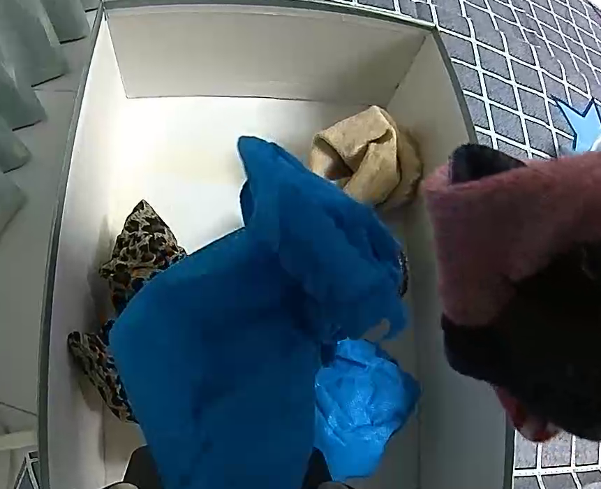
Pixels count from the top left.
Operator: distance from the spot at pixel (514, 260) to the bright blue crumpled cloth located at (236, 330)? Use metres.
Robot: 0.061 m.
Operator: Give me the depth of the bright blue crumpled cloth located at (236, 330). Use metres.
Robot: 0.077 m.
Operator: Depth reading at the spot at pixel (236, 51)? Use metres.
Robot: 0.261 m.
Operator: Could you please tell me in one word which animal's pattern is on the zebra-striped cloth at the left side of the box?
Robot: Leopard
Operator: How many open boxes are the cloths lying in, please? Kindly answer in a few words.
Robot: Just one box
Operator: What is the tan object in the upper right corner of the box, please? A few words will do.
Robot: A crumpled tan cloth
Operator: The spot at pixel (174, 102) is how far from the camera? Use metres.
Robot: 0.295 m.
